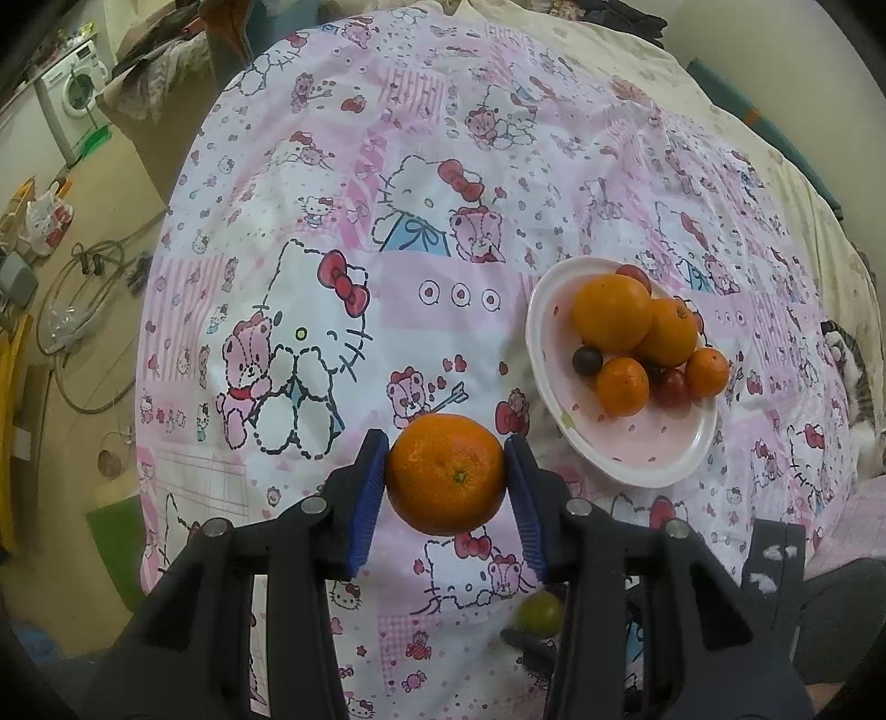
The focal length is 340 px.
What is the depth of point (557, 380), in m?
0.23
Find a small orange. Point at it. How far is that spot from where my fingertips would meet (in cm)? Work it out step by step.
Where the fingertips would meet: at (444, 444), depth: about 13.1 cm
Small orange: at (444, 481), depth: about 10.0 cm
Forward = object depth - fingertip depth = 10.0 - 13.1 = -3.1 cm
Right of the fingertips: about 0.0 cm
Down from the fingertips: about 0.4 cm
Total distance = sqrt(forward^2 + right^2 + down^2) = sqrt((-3.1)^2 + 0.0^2 + 0.4^2) = 3.1 cm
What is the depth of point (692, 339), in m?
0.23
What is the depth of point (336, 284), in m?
0.21
